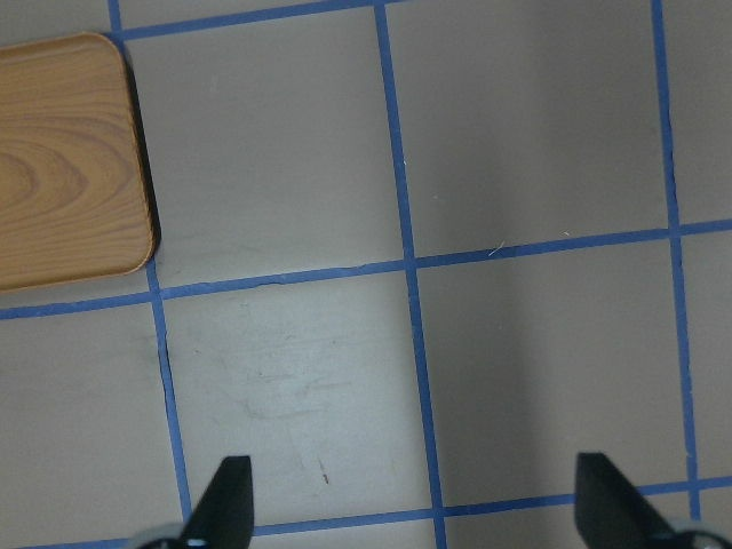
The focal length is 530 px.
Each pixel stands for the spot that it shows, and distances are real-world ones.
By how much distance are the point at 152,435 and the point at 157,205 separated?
0.220 m

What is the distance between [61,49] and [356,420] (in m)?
0.437

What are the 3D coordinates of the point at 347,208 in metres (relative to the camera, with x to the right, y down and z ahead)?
(-0.022, -0.060, 0.488)

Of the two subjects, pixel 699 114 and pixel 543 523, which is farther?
pixel 543 523

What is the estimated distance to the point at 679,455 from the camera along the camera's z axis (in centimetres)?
49.4

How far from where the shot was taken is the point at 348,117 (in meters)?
0.482

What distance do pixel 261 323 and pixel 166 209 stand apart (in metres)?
0.137

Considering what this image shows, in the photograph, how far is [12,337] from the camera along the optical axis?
506 millimetres

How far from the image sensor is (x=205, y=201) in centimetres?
49.1

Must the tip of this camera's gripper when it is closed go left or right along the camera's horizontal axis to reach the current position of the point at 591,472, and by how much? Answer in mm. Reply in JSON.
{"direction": "right", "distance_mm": 45}

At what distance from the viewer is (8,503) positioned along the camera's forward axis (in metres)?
0.518

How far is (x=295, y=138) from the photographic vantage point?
0.485 meters

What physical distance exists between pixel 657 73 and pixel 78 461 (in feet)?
2.136

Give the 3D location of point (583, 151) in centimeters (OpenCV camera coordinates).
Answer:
(19.2, -11.0, 47.7)

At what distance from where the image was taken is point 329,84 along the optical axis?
480 millimetres

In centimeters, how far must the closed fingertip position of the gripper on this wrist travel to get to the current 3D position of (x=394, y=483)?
37.2

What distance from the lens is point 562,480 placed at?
19.66 inches

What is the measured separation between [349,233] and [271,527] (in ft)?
0.964

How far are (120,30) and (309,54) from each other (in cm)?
17.5

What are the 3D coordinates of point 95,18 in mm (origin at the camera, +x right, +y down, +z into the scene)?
(-252, -233, 482)

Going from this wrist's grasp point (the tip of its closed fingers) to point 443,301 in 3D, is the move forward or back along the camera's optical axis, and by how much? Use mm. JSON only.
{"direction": "forward", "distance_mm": 331}

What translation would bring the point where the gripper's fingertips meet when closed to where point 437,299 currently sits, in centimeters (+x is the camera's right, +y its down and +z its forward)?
(5.0, -3.5, 33.1)

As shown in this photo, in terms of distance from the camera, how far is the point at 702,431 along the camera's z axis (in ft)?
1.614
